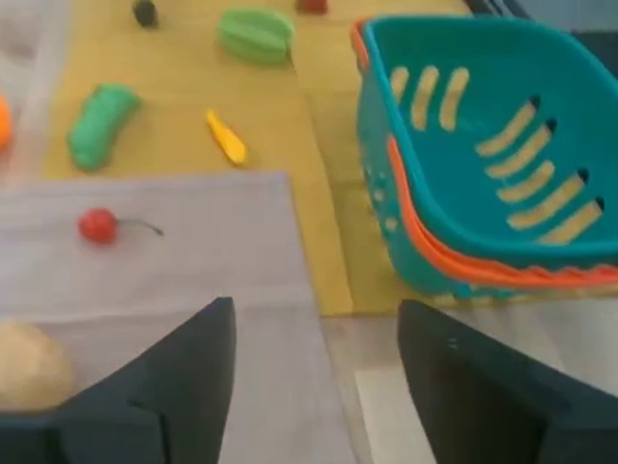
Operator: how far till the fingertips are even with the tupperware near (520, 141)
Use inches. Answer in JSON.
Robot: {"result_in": 11.5}
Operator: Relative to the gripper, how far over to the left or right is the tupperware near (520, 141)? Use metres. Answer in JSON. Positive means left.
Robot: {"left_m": -0.202}
